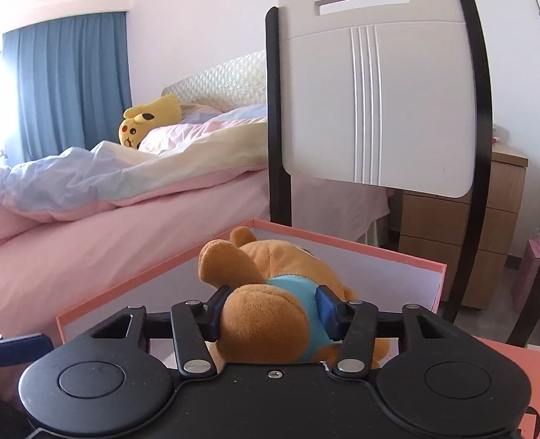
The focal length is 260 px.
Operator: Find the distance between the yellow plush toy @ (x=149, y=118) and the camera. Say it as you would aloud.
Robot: forty-three inches
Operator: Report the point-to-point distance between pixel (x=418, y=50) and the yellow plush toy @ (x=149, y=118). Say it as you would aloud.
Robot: forty-seven inches
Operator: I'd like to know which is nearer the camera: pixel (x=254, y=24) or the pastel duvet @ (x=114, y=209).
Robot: the pastel duvet @ (x=114, y=209)
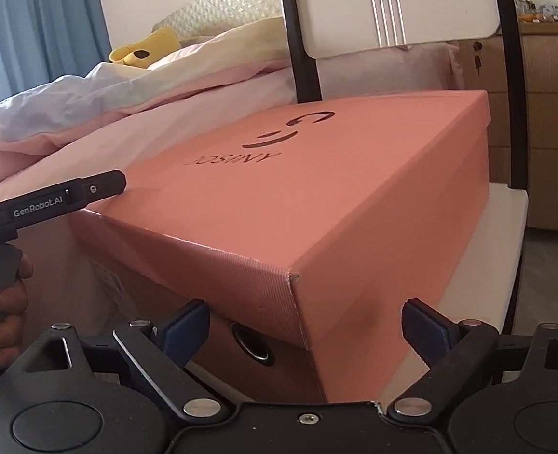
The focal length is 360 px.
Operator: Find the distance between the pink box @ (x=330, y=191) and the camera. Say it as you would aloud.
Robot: six inches
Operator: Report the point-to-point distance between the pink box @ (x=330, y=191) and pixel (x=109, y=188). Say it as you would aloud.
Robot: seven inches
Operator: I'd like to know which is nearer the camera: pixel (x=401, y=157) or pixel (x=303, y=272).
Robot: pixel (x=303, y=272)
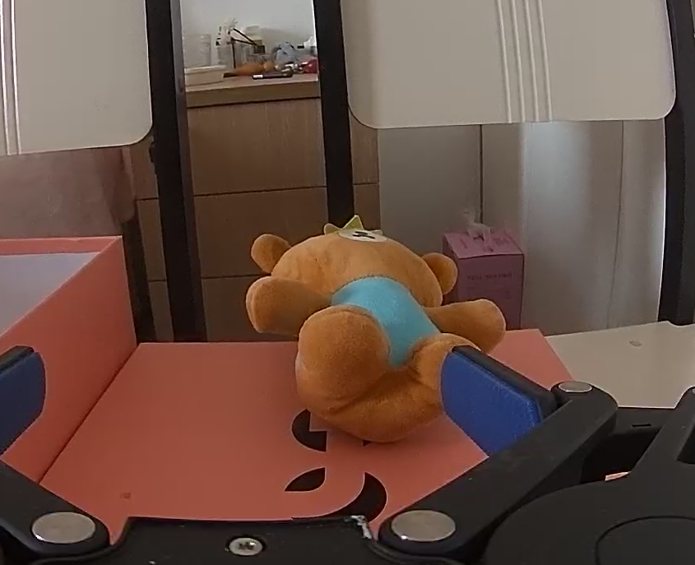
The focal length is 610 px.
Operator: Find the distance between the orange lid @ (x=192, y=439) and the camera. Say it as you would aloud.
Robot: thirteen inches
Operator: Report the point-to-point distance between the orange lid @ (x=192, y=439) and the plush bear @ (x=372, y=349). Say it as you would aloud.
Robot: five inches
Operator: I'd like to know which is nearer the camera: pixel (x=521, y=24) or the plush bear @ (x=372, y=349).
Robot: the plush bear @ (x=372, y=349)
